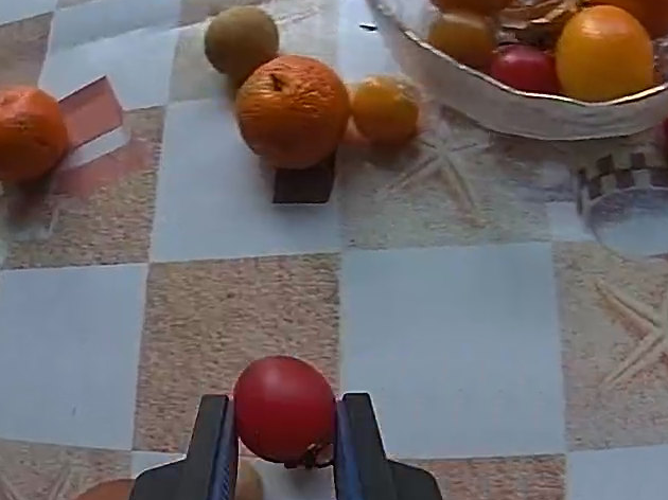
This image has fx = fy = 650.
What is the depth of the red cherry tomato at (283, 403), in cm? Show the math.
Real size ≈ 2.0 cm
Opposite edges: (283, 356), (283, 463)
Apparent size = 463 − 356 = 107 px
Distance from the camera = focal length × real size ÷ apparent size = 650 × 2.0 ÷ 107 = 12.1 cm
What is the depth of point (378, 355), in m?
0.189
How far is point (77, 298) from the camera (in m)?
0.222
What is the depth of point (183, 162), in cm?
23.0
